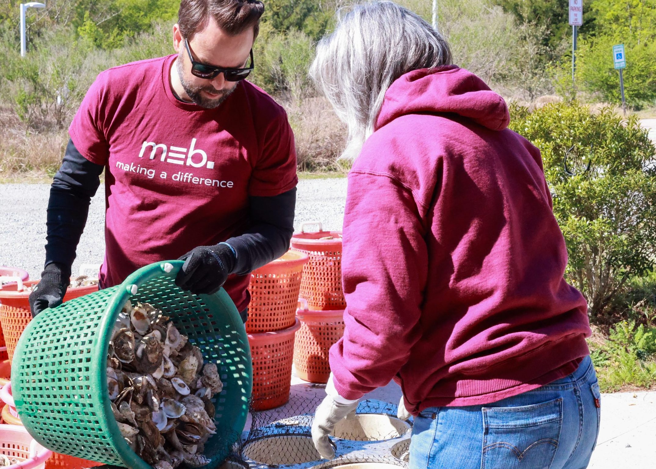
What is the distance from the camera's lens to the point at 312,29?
35500 millimetres

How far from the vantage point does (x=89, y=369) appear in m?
1.86

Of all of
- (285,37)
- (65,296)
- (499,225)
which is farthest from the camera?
(285,37)

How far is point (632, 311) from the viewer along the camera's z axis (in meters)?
5.12

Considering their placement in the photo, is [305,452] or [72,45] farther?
[72,45]

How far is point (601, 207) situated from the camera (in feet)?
15.5

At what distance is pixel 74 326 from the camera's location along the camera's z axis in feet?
6.41

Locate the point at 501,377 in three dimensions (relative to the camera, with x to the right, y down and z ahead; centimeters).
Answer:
(40, 33, 156)

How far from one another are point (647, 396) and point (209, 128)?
3.19m

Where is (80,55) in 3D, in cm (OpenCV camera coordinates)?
(-720, -520, 1991)

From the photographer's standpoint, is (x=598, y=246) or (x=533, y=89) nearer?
(x=598, y=246)

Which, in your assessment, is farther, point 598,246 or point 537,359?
point 598,246

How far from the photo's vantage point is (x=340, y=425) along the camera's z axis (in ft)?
11.6

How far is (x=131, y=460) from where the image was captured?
190 centimetres

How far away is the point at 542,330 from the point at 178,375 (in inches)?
51.3

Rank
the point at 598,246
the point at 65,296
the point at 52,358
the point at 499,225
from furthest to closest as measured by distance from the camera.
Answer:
the point at 598,246, the point at 65,296, the point at 52,358, the point at 499,225

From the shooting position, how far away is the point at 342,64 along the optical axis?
1709 mm

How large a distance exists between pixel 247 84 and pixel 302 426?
5.78 ft

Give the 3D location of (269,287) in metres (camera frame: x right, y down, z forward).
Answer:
(-0.33, 0.30, 3.90)

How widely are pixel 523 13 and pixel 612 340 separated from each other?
34207 millimetres

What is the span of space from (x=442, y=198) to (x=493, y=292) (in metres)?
0.24

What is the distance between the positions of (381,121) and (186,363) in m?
1.17
